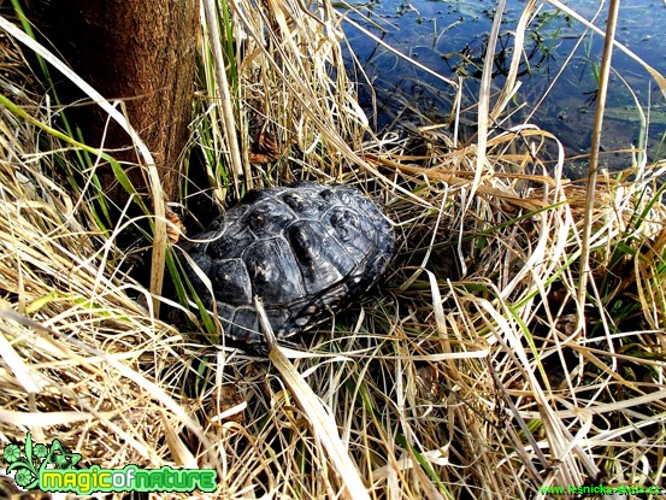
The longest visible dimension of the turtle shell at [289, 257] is 16.5 cm.
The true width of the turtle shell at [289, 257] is 11.5 cm.
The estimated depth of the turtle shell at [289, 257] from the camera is 52.0 cm.
